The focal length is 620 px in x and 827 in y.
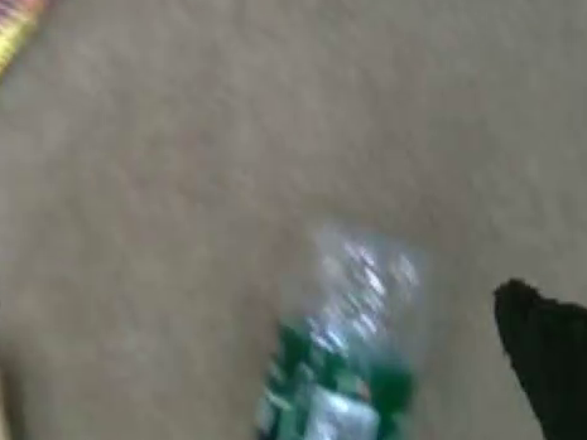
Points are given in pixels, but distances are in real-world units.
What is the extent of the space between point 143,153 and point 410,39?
0.442ft

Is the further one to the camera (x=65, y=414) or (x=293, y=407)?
(x=65, y=414)

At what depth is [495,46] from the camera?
31.2 cm

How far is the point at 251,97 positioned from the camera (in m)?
0.308

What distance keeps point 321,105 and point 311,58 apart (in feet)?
0.058

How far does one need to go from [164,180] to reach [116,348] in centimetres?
6.8

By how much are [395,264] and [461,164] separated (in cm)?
5.1

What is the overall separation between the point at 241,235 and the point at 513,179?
5.03 inches

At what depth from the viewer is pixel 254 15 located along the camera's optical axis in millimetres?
310

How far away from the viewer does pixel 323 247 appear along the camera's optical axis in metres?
0.294

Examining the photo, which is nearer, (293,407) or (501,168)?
(293,407)

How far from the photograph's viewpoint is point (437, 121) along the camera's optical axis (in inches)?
12.15

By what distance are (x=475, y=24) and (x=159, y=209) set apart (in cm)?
16.3

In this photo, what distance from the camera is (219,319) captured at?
29.9cm

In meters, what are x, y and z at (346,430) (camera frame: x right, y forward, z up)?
(0.020, 0.247, -0.064)

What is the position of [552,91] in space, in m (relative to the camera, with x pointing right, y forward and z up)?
(0.117, 0.311, 0.043)

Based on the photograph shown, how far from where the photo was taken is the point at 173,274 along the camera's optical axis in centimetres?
30.0

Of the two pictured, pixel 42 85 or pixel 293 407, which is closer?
pixel 293 407

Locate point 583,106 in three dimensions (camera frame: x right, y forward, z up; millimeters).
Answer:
(130, 310, 37)

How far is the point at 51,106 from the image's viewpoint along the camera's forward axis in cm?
30.5

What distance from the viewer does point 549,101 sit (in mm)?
310
